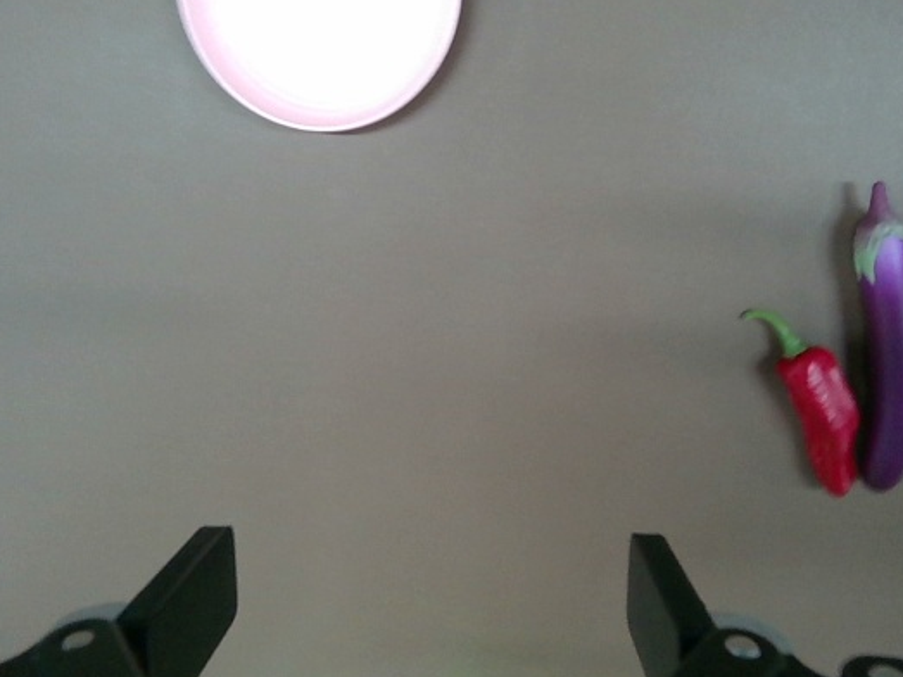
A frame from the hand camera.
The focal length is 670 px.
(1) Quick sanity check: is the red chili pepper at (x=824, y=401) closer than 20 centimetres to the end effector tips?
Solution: No
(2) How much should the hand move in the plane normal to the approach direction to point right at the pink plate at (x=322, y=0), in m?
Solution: left 0.101, up 0.262
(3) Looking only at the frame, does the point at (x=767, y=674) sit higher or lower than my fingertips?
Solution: Lower
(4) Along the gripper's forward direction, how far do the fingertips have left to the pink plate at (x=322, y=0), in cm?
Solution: 33.9
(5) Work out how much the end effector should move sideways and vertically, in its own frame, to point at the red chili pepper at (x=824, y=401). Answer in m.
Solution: right 0.280, down 0.033
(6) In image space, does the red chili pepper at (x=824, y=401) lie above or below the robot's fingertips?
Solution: Above
